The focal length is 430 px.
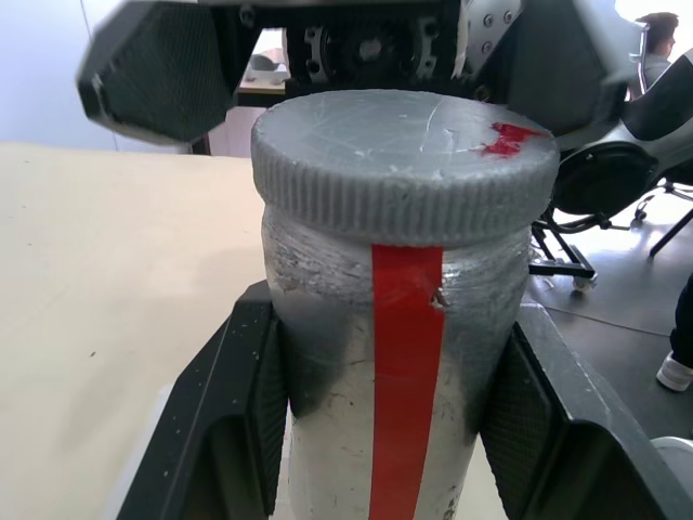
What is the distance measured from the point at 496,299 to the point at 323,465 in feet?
0.147

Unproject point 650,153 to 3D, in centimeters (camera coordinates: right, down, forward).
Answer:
(20.1, -7.2, 28.0)

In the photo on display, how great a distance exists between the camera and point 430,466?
75 mm

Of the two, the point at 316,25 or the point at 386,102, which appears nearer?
the point at 386,102

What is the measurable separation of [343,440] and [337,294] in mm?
29

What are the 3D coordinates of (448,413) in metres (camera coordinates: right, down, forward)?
(0.016, 0.024, 0.069)

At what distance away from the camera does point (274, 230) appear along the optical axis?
65mm

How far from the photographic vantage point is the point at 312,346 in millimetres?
67

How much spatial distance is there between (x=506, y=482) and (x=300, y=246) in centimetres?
5.2

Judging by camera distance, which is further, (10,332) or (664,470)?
(10,332)

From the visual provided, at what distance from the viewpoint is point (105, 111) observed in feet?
0.239

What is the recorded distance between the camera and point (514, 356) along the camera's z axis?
0.224 ft

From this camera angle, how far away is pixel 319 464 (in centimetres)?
7.9

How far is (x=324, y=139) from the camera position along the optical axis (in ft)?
0.203

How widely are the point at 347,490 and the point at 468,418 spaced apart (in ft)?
0.086

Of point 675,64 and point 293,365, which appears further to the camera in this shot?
point 675,64

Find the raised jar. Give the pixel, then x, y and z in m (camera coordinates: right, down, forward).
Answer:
[404, 359], at (0.008, 0.014, 0.062)

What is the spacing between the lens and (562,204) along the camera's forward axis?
0.307 m
